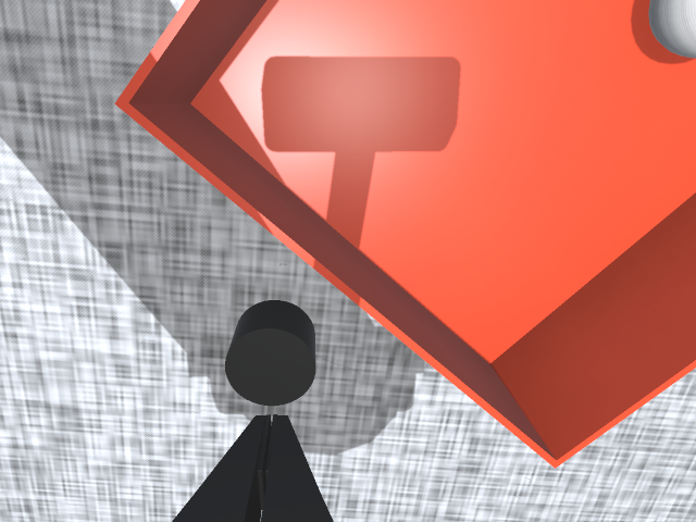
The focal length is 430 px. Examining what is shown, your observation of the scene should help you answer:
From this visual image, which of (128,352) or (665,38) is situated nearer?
(665,38)

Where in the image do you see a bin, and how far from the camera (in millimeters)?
[493,184], 190 millimeters

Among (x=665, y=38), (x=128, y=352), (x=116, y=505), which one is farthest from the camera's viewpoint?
(x=116, y=505)

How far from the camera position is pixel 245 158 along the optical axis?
0.541 ft

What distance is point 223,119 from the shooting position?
0.558 feet

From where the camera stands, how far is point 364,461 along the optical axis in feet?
0.794

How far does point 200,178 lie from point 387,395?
14.4 cm

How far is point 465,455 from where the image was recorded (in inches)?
9.67

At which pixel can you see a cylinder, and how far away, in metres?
[272, 353], 0.181 metres

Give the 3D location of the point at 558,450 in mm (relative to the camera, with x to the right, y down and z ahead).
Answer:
(78, 71, 166)

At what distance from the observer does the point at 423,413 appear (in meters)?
0.233

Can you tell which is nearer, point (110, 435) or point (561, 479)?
point (110, 435)

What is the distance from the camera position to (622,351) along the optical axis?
0.570 ft

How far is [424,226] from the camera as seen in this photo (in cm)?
19.4

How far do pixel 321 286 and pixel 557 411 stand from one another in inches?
4.33

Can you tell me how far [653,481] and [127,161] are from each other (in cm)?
33.1

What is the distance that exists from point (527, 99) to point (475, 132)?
2.3cm

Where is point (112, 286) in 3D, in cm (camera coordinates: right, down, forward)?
(-11.2, 1.2, 19.4)

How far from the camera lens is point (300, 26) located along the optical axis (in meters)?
0.162
